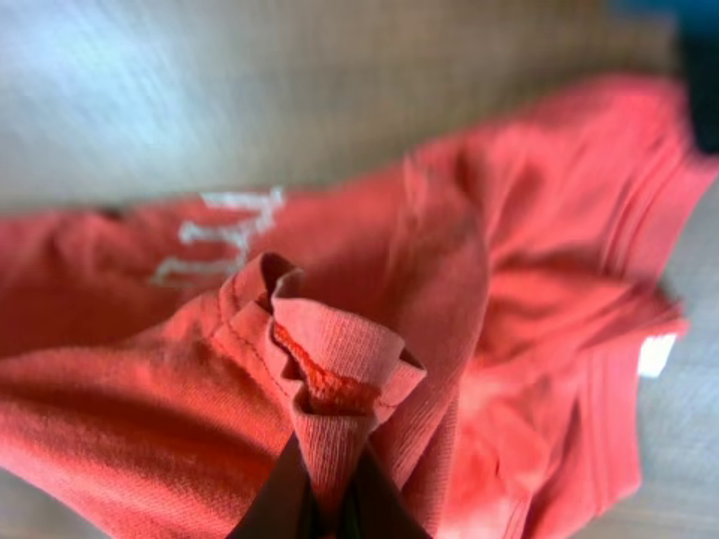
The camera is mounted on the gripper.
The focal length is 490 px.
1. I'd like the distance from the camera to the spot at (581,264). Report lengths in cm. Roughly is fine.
22cm.
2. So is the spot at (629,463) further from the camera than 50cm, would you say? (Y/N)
N.
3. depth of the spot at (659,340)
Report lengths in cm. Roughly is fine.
23cm.
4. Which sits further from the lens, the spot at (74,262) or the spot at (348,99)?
The spot at (74,262).
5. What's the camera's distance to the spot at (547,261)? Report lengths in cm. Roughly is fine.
22cm.
